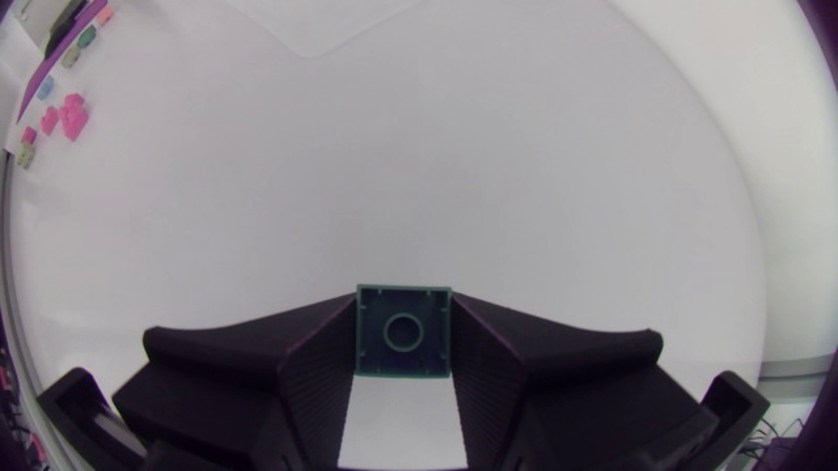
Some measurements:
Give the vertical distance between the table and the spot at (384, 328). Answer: 2.3 inches.
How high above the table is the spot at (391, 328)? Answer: 2.2 inches.
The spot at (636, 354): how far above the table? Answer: 4.5 inches.
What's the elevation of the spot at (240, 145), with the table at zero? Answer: 0.0 inches.
